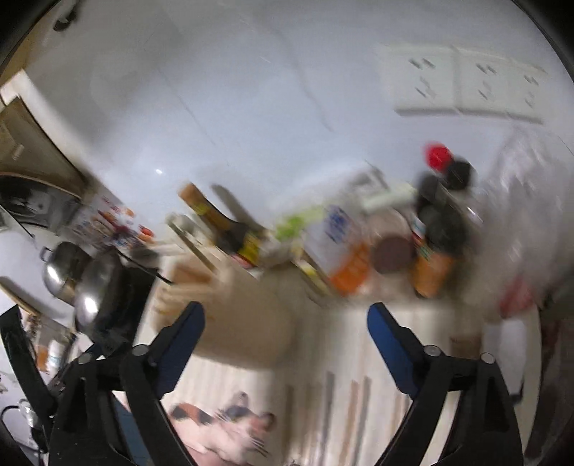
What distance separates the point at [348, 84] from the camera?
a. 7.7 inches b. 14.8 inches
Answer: a. 7.7 inches
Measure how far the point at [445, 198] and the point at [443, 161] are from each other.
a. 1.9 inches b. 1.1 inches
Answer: a. 1.9 inches
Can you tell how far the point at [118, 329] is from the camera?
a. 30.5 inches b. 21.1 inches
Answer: b. 21.1 inches
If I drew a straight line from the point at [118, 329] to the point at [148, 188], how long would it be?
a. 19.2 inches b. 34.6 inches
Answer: a. 19.2 inches
